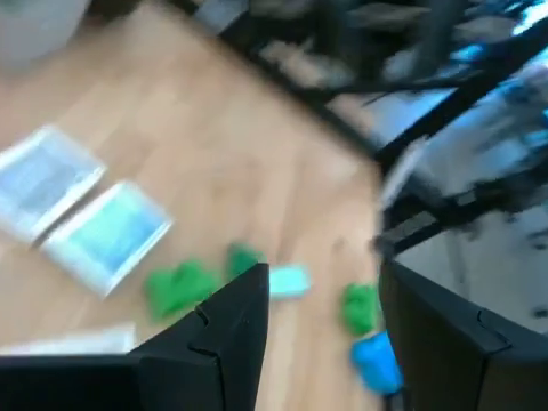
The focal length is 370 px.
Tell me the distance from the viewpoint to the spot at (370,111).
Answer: About 83.3 cm from the camera.
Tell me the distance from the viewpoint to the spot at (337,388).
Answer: About 41.3 cm from the camera.
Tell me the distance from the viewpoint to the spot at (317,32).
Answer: About 25.2 cm from the camera.
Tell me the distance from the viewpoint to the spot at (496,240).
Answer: About 335.6 cm from the camera.
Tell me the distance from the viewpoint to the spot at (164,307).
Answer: About 32.2 cm from the camera.
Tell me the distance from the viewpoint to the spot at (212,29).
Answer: About 62.6 cm from the camera.
